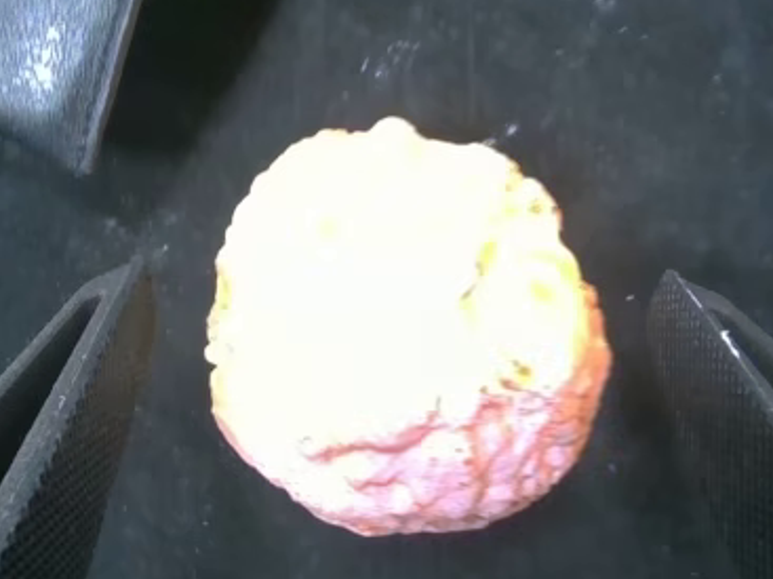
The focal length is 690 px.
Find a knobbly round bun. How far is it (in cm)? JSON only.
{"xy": [407, 329], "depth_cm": 10.4}
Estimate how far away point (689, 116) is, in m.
0.147
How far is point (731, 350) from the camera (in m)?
0.102
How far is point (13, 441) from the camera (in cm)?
8.8
